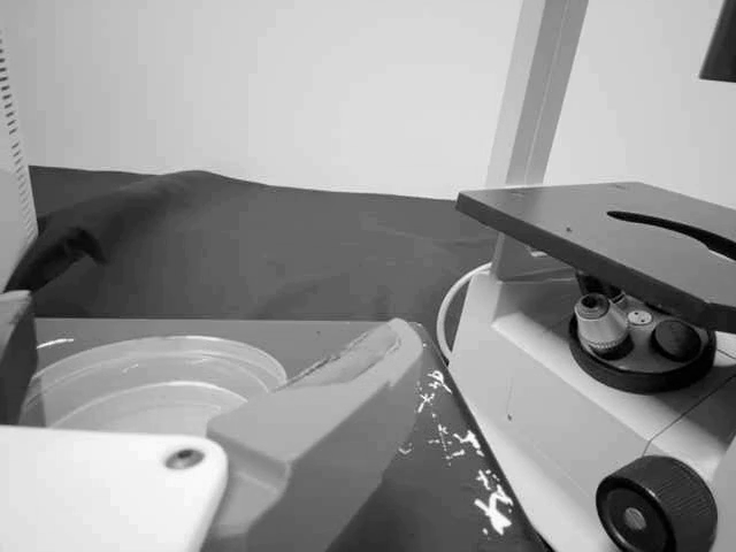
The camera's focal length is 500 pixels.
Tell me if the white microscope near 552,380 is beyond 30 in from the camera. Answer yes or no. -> No.
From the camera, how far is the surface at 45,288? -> 19.1 in.
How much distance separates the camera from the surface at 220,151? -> 37.7 in.
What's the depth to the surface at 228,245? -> 26.2 in.
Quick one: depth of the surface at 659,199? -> 13.8 in.
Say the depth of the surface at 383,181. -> 38.5 in.
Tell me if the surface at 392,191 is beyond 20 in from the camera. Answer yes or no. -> Yes.
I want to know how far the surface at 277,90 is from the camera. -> 36.0 in.
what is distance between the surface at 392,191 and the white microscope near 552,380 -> 28.5 in.
